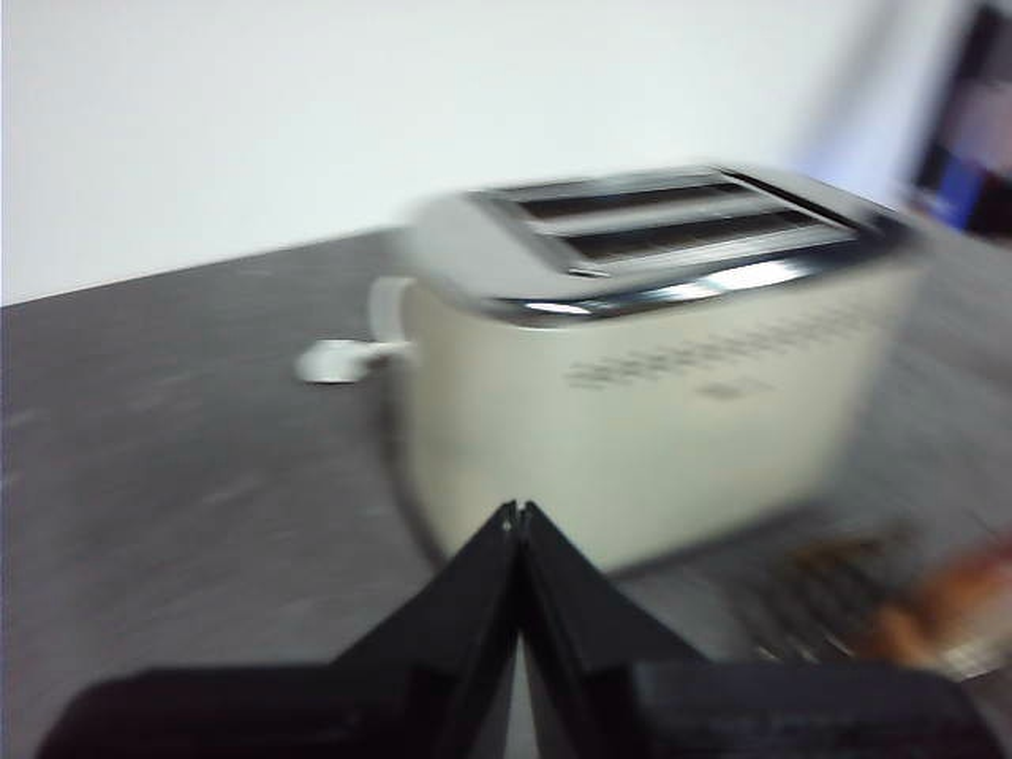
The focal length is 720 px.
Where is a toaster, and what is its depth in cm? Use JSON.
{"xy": [644, 348], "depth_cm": 28.9}
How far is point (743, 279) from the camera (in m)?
0.297
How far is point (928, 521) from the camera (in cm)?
43.8
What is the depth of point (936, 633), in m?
0.344
